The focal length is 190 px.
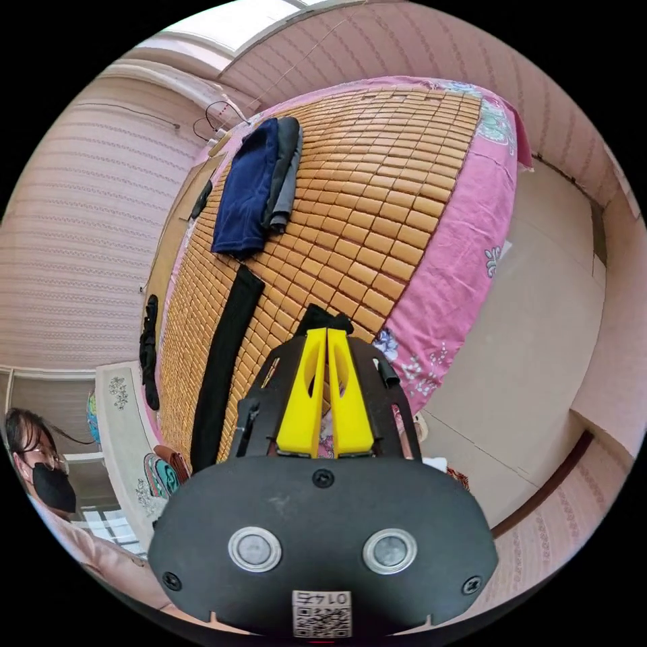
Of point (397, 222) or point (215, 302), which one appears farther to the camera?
point (215, 302)

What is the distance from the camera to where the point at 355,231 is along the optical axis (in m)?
0.238

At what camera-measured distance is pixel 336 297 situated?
0.252 m

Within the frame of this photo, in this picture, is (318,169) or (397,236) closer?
(397,236)

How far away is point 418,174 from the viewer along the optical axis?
0.186m

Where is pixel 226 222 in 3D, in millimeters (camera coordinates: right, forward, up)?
(-227, 362, 249)

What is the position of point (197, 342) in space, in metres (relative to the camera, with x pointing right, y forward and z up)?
(-0.380, 0.491, -0.036)

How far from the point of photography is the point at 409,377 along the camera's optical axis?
209 millimetres

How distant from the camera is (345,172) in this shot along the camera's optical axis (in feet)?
0.804

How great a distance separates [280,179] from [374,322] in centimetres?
31.4

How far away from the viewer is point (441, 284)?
0.188m

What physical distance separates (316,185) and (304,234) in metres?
0.098

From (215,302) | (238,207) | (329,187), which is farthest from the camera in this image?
(215,302)

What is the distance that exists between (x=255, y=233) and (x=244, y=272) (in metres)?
0.082

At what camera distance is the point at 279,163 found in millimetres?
274

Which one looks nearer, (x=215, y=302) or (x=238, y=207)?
(x=238, y=207)

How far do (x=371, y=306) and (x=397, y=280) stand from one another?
4.5 cm

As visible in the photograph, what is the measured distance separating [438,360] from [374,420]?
7.20 inches

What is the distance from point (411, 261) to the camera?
202 millimetres

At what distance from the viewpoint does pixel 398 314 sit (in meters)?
0.212

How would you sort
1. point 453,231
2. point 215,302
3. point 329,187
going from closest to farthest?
point 453,231 < point 329,187 < point 215,302

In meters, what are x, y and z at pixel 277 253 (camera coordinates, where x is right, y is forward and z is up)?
(-0.083, 0.314, 0.136)

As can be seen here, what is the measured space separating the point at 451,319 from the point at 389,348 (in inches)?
3.20
